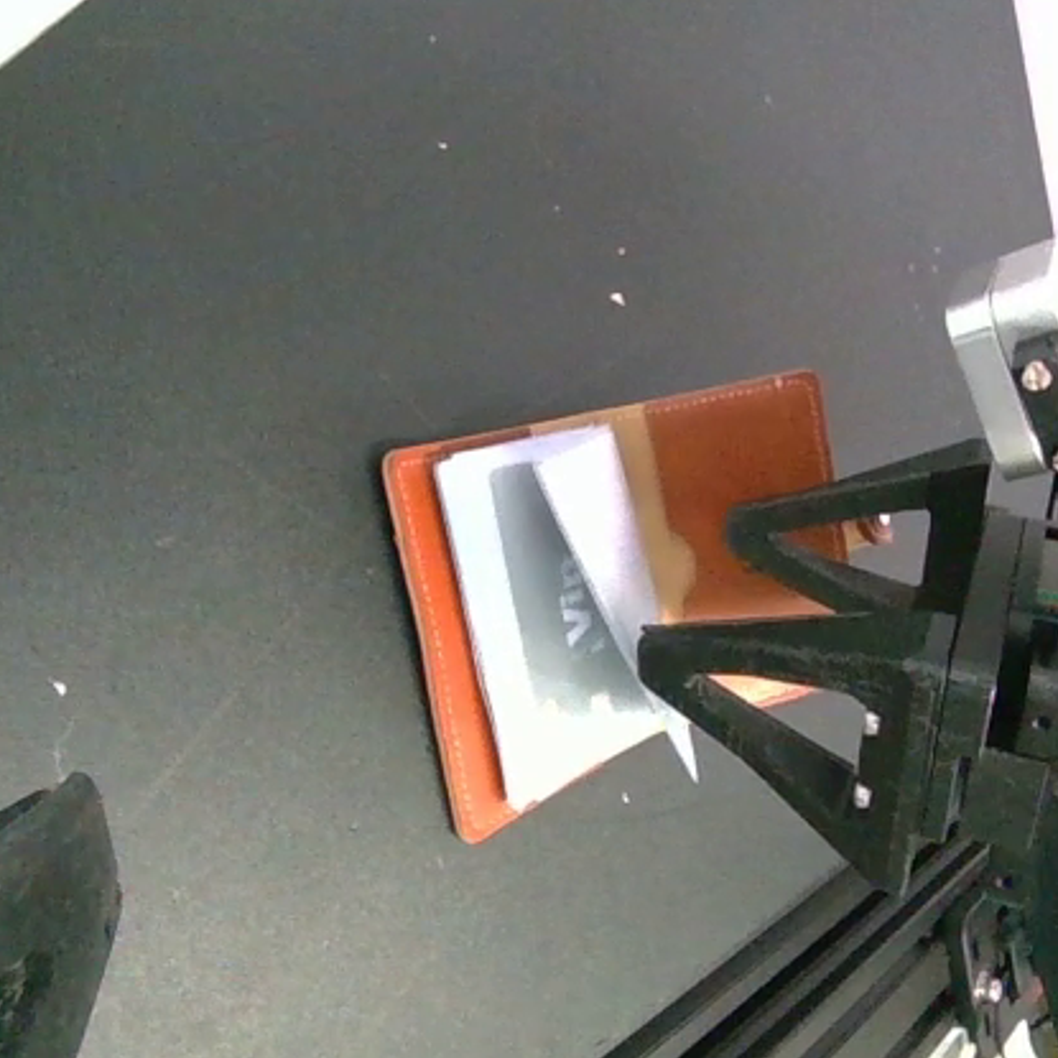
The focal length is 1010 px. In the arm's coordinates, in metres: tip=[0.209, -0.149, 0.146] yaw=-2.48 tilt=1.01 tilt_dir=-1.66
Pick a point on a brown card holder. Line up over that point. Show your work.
Brown card holder: pixel (707, 452)
Where the gripper would land: (37, 783)
Gap right in the picture ≈ 0.174 m
Gap up in the picture ≈ 0.094 m
Picture right, in the arm's axes = (cos(yaw), sin(yaw)) = (cos(-2.48), sin(-2.48)) = (-0.789, -0.614)
Picture up, in the arm's axes = (-sin(yaw), cos(yaw)) = (0.614, -0.789)
Move = gap right * picture right + gap up * picture up = 0.174 * (-0.789, -0.614) + 0.094 * (0.614, -0.789) = (-0.080, -0.181) m
Goal = tip + move = (0.209, -0.149) + (-0.080, -0.181) = (0.129, -0.330) m
Distance to move = sqrt((-0.080)^2 + (-0.181)^2) = 0.198 m
Lined up already (within 0.02 m)? 0.198 >= 0.02, so no
